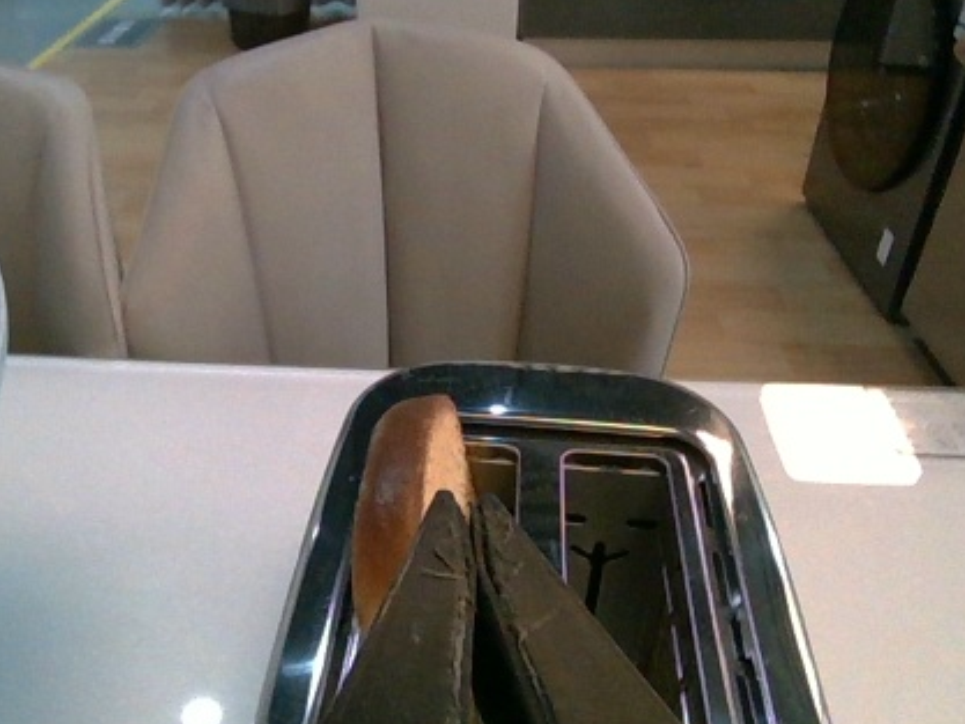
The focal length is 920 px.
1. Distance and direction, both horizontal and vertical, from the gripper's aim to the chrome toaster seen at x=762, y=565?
Slide 11.0 cm to the right and 14.3 cm down.
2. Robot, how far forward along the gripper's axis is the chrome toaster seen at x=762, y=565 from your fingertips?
Looks like 13.7 cm.
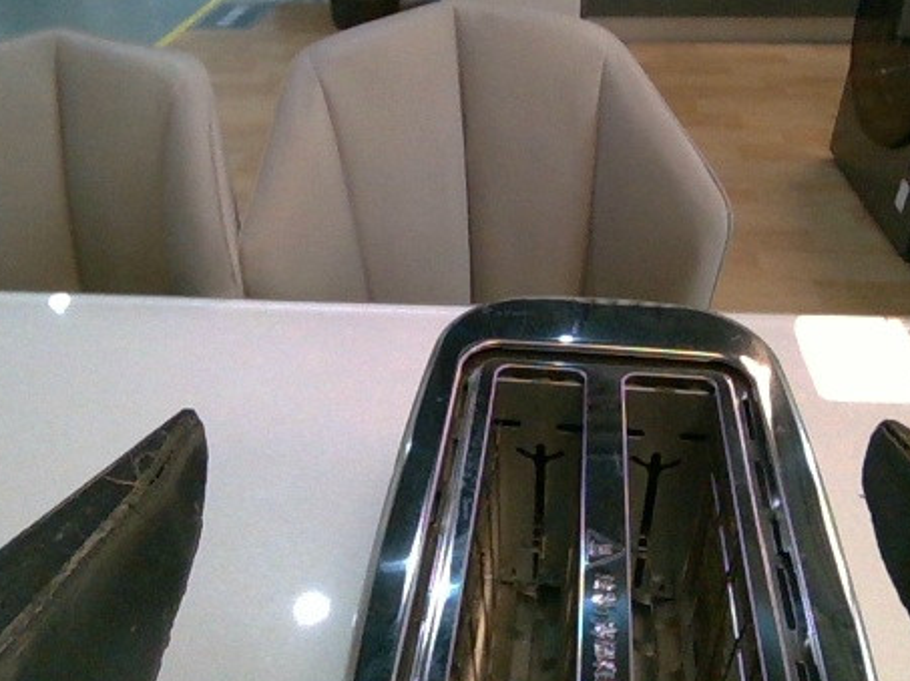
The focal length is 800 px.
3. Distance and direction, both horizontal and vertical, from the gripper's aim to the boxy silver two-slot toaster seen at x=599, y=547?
Slide 3.6 cm to the right and 14.6 cm down.
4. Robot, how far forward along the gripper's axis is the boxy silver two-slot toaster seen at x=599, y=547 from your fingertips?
Looks like 10.8 cm.
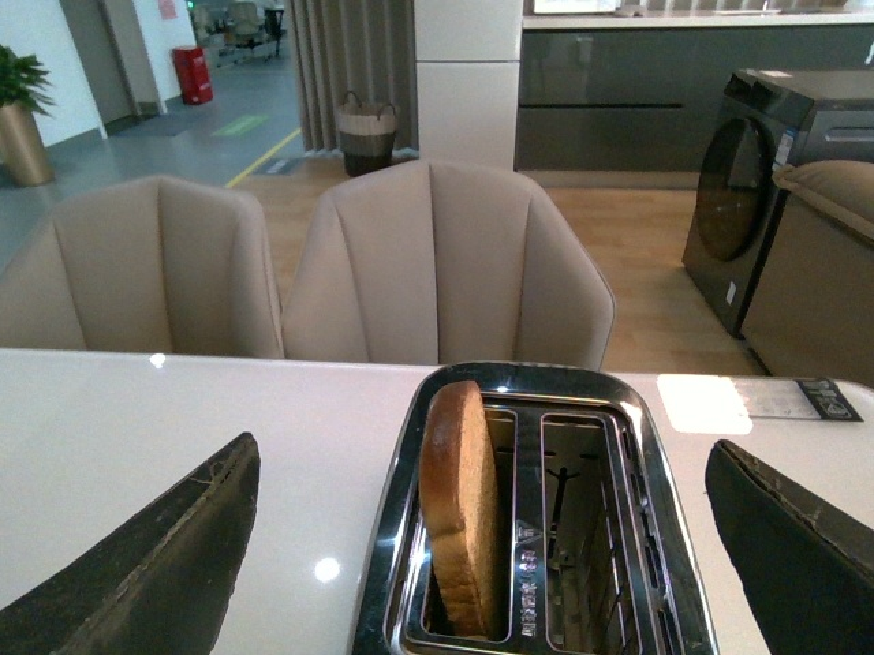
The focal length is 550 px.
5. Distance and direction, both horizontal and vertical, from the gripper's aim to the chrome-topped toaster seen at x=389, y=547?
Slide 3.1 cm to the left and 14.5 cm down.
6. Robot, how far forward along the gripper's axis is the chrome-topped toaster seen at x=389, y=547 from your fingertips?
Looks like 9.5 cm.
